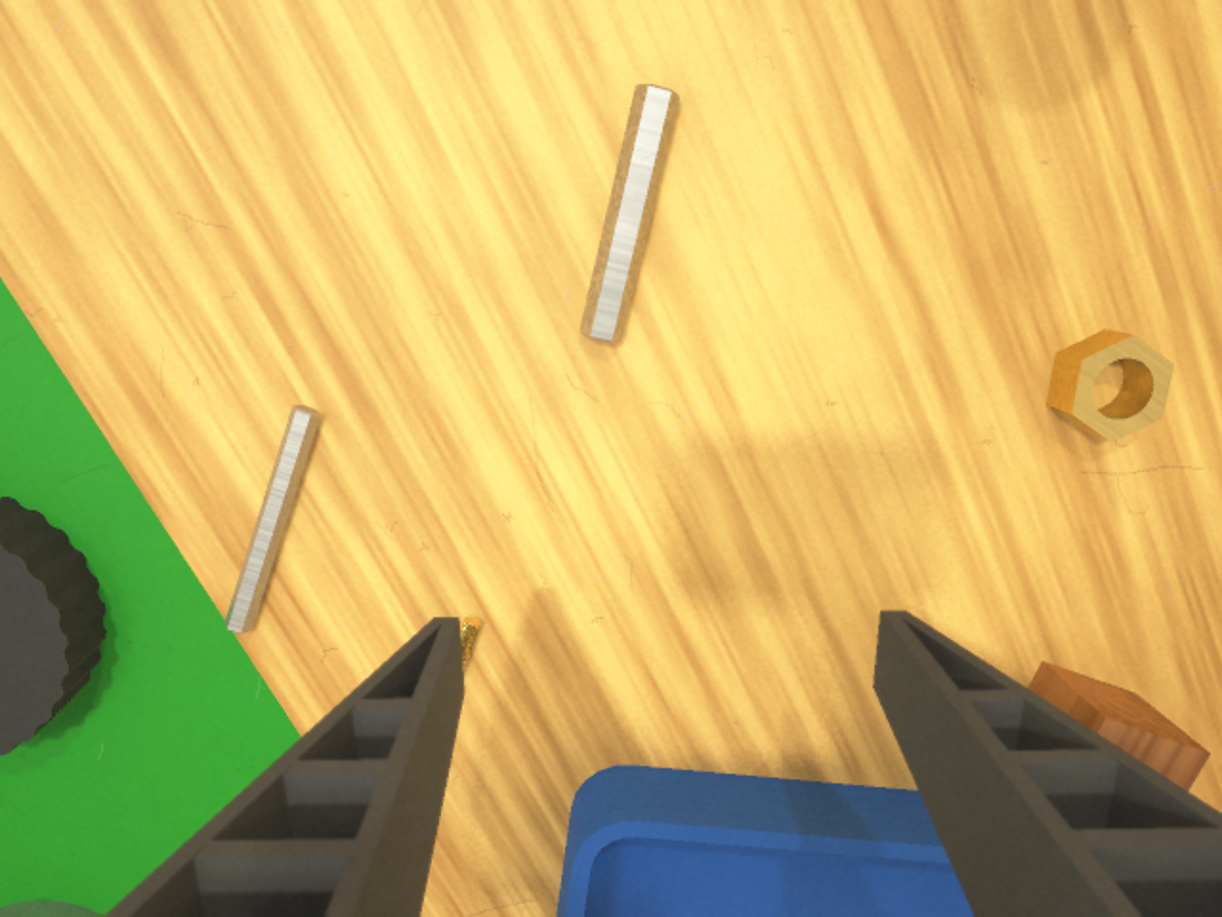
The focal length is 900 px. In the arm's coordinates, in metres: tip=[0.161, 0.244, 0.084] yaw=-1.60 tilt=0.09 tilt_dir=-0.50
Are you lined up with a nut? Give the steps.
Nut: at (1133, 394)
Where the gripper would land: (634, 518)
Error right in the image ≈ 0.104 m
Error up in the image ≈ 0.026 m
Image right, in the arm's axes = (cos(yaw), sin(yaw)) = (cos(-1.60), sin(-1.60)) = (-0.029, -1.000)
Image up, in the arm's axes = (-sin(yaw), cos(yaw)) = (1.000, -0.029)
Move = error right * image right + error up * image up = 0.104 * (-0.029, -1.000) + 0.026 * (1.000, -0.029) = (0.023, -0.105) m
Goal = tip + move = (0.161, 0.244) + (0.023, -0.105) = (0.184, 0.139) m
Length of the move = sqrt(0.023^2 + (-0.105)^2) = 0.107 m
Lined up (within 0.02 m)? 0.107 >= 0.02, so no
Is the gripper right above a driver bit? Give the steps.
Driver bit: at (629, 213)
Where the gripper would land: (634, 518)
Error right in the image ≈ -0.001 m
Error up in the image ≈ 0.064 m
Image right, in the arm's axes = (cos(yaw), sin(yaw)) = (cos(-1.60), sin(-1.60)) = (-0.029, -1.000)
Image up, in the arm's axes = (-sin(yaw), cos(yaw)) = (1.000, -0.029)
Move = error right * image right + error up * image up = -0.001 * (-0.029, -1.000) + 0.064 * (1.000, -0.029) = (0.064, -0.001) m
Goal = tip + move = (0.161, 0.244) + (0.064, -0.001) = (0.225, 0.243) m
Length of the move = sqrt(0.064^2 + (-0.001)^2) = 0.064 m
Lined up (within 0.02 m)? 0.064 >= 0.02, so no
